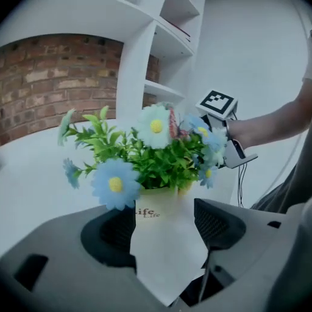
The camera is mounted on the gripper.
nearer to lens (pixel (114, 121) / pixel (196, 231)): Pixel (196, 231).
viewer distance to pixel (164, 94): 44.7 centimetres.
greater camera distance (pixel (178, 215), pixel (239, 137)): Pixel (178, 215).
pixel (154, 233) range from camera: 13.3 centimetres.
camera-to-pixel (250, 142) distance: 12.3 centimetres.
